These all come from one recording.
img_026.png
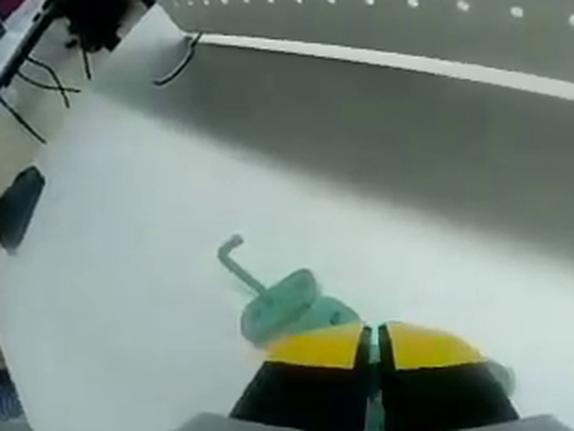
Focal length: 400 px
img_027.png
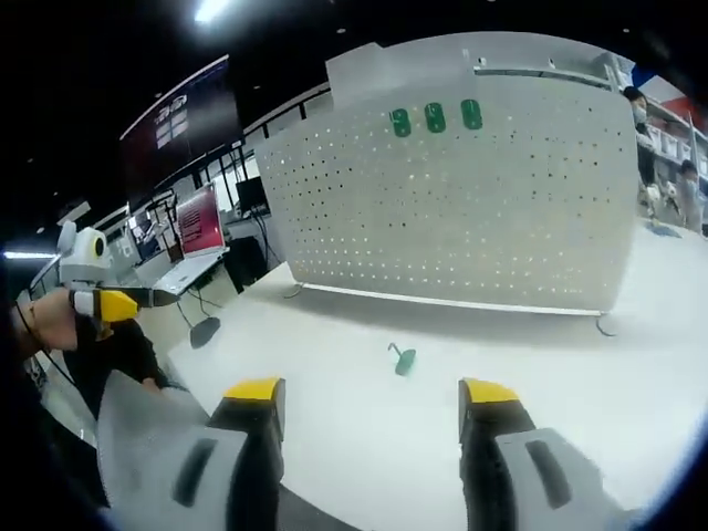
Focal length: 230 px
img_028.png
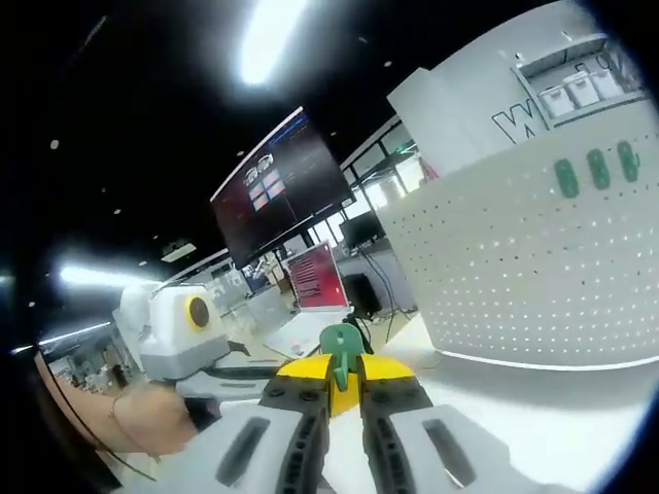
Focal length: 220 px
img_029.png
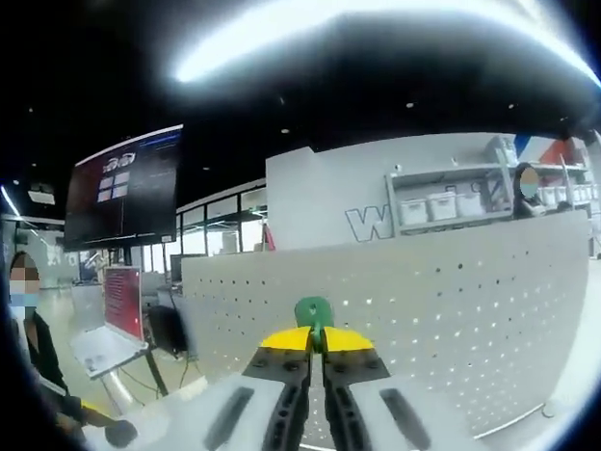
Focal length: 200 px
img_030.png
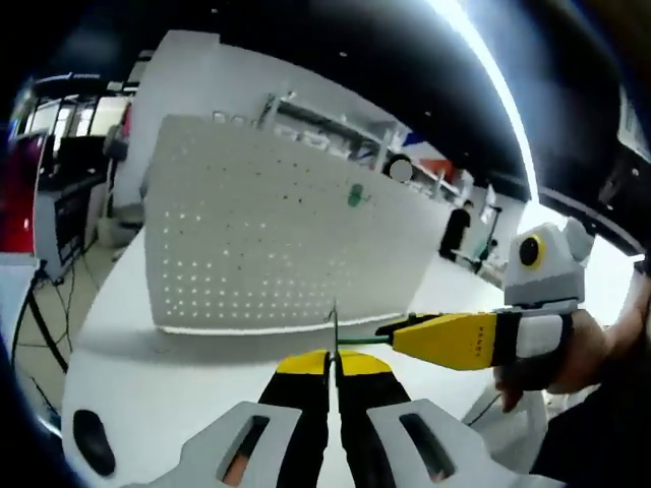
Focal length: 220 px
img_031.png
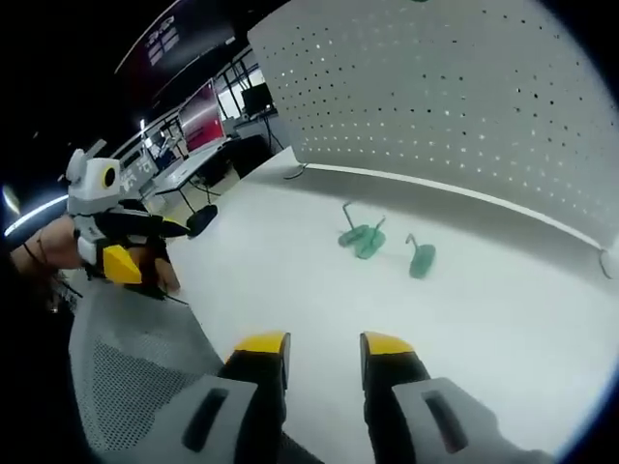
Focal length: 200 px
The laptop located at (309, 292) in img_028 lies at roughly 87.1 centimetres from the camera.
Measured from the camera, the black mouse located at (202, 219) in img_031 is 42.6 centimetres away.
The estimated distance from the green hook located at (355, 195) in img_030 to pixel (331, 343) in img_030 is 32.2 centimetres.
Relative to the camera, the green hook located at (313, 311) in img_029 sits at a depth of 12.9 centimetres.
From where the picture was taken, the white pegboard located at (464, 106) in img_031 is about 17.1 centimetres away.
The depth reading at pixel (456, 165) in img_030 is 411.2 centimetres.
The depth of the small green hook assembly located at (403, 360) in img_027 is 31.0 centimetres.
